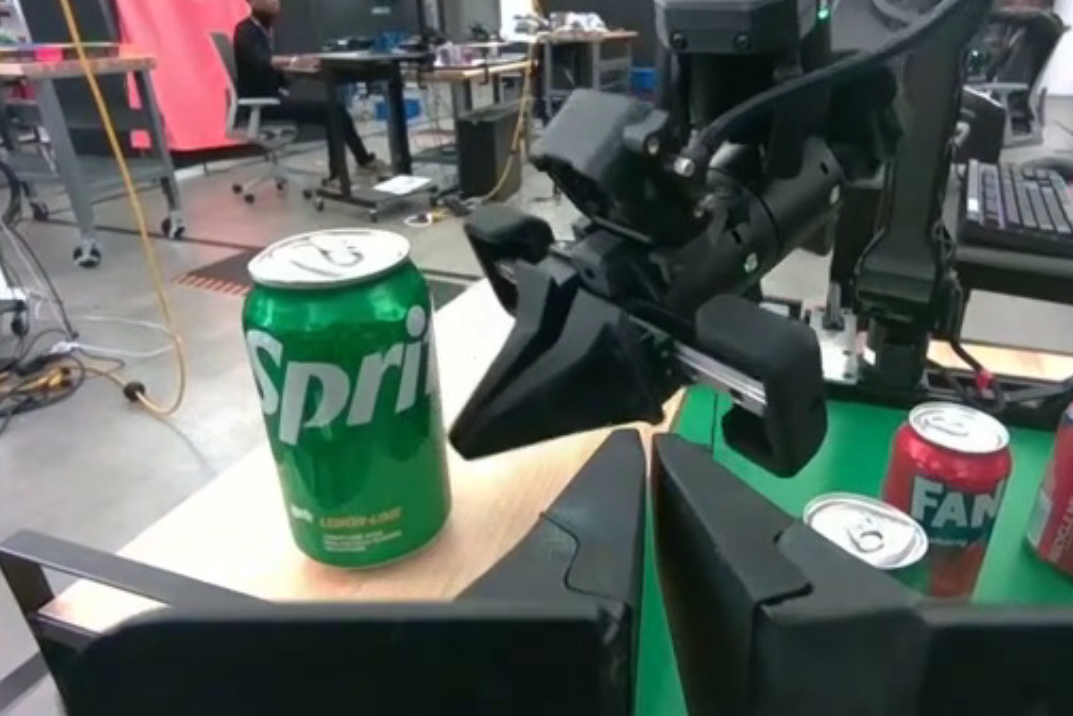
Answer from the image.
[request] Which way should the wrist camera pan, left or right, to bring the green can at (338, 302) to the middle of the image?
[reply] Left
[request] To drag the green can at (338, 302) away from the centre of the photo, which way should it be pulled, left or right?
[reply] Left
